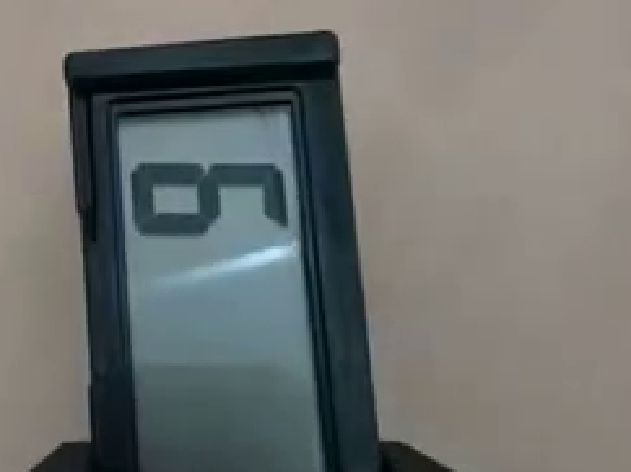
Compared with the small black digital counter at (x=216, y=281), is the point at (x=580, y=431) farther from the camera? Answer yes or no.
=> yes
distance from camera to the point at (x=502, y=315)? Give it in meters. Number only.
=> 0.129
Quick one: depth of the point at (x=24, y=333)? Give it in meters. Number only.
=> 0.119
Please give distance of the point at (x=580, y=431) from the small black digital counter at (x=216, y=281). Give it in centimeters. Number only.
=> 6.0
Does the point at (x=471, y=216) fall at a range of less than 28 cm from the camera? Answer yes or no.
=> yes
